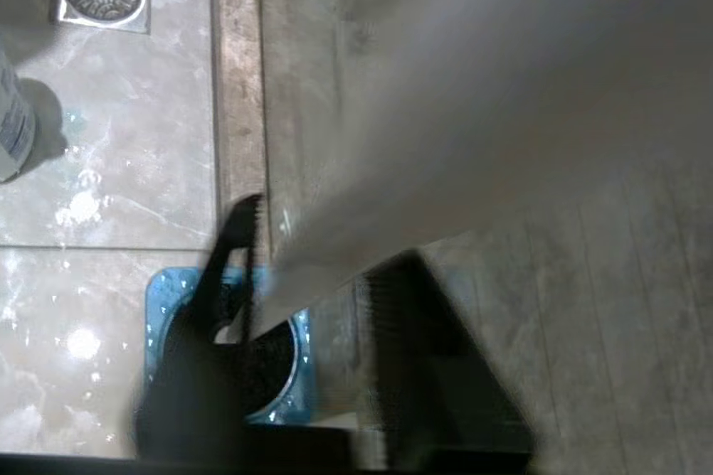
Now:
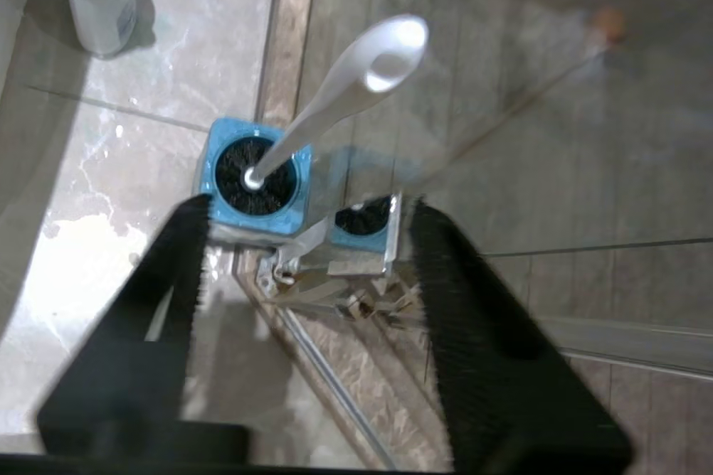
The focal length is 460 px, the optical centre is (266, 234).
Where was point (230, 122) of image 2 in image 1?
[175, 277]
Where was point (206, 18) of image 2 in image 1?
[131, 102]
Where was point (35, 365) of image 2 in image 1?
out of view
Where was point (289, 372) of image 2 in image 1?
out of view
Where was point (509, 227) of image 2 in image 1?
[562, 283]
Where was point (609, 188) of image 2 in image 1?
[663, 206]
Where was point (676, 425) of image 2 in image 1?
out of view
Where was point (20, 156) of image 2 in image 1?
out of view
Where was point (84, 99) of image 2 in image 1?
out of view
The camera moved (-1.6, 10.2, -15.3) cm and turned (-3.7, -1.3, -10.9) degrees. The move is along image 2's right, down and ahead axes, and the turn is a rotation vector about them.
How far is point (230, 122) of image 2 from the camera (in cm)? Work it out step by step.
Same point in image 1: (175, 277)
Lens distortion: small
With the camera's turn undone = (175, 277) rotated by (3.7, 1.3, 10.9) degrees = (182, 230)
Parallax in y = 230 - 122 = 108 px
Pixels from centre = 230 - 234 = -4 px
Depth = (focal length * move down - pixels from centre * move ahead) / parallax = (460 * 10.2 - (-4) * (-15.3)) / 108 = (4692 - 61.2) / 108 = 4630.8 / 108 = 42.9 cm
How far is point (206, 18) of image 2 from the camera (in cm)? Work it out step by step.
Same point in image 1: (131, 102)
Lens distortion: small
With the camera's turn undone = (131, 102) rotated by (3.7, 1.3, 10.9) degrees = (170, 47)
Parallax in x = 170 - 206 = -36 px
Pixels from centre = 170 - 266 = -96 px
Depth = (focal length * move right - pixels from centre * move ahead) / parallax = (460 * (-1.6) - (-96) * (-15.3)) / (-36) = (-736 - 1468.8) / (-36) = -2204.8 / (-36) = 61.2 cm
